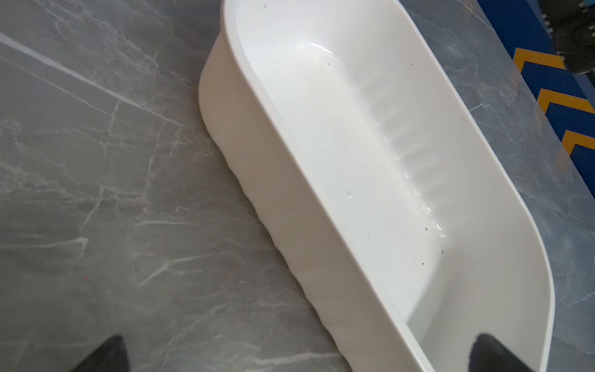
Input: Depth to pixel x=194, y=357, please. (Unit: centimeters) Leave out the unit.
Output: 16.0
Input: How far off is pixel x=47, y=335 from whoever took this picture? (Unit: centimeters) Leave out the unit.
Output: 13.5
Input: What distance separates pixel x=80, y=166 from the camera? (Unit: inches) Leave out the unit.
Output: 6.1
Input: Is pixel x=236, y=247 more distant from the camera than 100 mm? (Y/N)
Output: Y.
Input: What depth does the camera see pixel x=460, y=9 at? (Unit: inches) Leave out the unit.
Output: 19.9
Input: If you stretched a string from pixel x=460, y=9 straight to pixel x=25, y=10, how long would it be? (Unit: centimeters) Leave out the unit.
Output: 53.6
